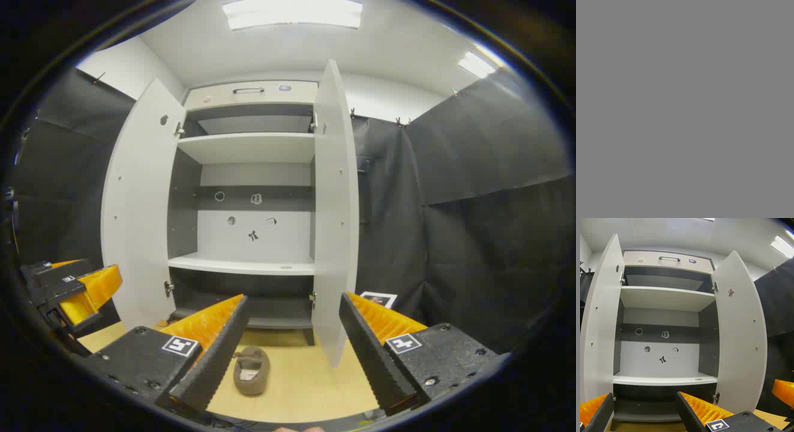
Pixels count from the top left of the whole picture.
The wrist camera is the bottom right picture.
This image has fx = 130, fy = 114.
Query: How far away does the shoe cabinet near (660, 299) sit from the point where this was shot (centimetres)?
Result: around 63.4 cm
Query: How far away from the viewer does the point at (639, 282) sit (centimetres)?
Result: around 69.2 cm
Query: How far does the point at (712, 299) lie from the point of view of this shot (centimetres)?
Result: around 64.0 cm
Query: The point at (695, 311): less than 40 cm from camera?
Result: no
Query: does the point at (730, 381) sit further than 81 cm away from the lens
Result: no
